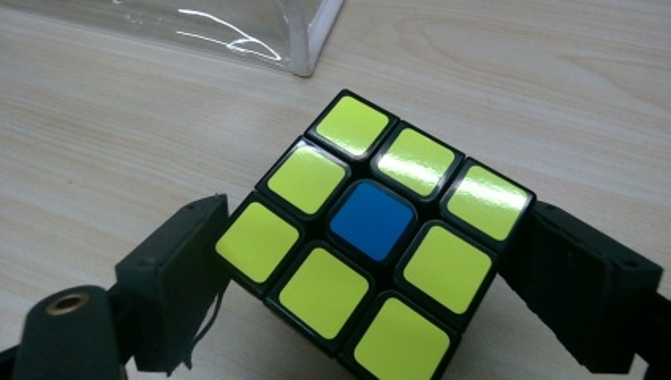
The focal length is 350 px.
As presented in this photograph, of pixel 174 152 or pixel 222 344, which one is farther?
pixel 174 152

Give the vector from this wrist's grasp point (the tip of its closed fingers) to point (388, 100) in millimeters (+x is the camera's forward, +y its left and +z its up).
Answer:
(50, -16, 49)

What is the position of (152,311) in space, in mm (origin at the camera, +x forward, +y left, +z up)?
(64, 34, -23)

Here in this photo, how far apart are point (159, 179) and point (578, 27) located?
220 mm

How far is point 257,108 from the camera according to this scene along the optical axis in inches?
6.48

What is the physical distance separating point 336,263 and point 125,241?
0.353 ft

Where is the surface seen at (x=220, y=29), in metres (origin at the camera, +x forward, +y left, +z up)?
(0.188, 0.063, 0.088)

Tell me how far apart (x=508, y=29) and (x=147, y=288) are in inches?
7.82

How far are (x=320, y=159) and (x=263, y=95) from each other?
0.098 metres

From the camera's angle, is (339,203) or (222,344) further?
(222,344)

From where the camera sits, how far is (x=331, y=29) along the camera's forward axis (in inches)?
7.26

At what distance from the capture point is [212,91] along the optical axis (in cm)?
17.1

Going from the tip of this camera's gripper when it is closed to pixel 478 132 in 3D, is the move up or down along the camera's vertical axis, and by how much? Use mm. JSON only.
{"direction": "up", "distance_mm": 32}

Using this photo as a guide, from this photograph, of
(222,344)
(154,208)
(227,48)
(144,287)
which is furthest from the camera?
(227,48)

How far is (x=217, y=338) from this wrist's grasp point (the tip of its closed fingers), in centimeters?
6.9

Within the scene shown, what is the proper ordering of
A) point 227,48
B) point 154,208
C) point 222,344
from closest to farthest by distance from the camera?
1. point 222,344
2. point 154,208
3. point 227,48

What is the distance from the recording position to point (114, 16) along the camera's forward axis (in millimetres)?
197

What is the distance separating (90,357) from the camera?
0.153 feet

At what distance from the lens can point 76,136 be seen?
0.535 ft

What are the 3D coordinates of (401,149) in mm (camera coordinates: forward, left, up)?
(84, -16, 10)

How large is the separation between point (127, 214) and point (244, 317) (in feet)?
0.225

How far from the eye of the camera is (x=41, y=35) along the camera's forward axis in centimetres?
19.3

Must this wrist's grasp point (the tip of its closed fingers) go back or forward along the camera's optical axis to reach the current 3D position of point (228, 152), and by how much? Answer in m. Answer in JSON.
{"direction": "forward", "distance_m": 0.043}

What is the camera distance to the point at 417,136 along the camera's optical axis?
8.5 centimetres

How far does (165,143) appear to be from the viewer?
0.159 m

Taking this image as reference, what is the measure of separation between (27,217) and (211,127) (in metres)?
0.086

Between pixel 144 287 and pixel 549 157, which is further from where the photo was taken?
pixel 549 157
